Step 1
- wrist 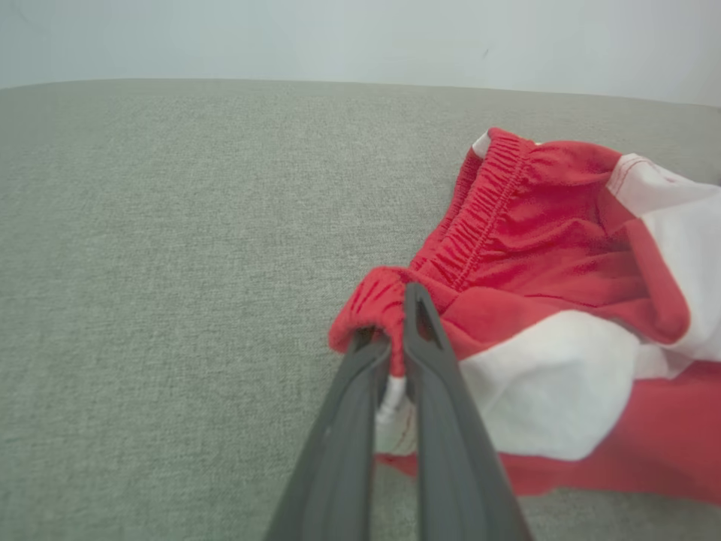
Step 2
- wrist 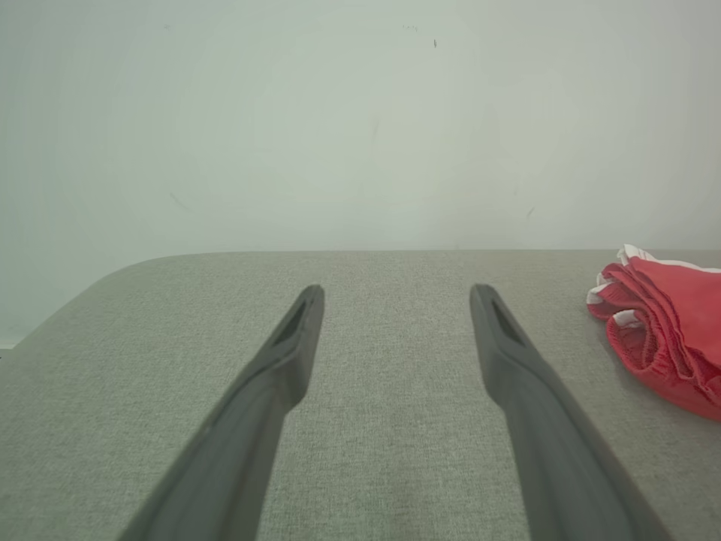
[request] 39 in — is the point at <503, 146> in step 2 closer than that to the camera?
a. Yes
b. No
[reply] a. Yes
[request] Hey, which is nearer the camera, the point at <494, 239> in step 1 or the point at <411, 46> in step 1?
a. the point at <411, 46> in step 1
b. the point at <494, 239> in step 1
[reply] b. the point at <494, 239> in step 1
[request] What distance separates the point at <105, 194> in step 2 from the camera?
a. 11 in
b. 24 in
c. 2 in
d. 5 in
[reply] b. 24 in
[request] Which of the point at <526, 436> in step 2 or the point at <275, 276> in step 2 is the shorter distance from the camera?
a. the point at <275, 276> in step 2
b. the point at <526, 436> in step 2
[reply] b. the point at <526, 436> in step 2
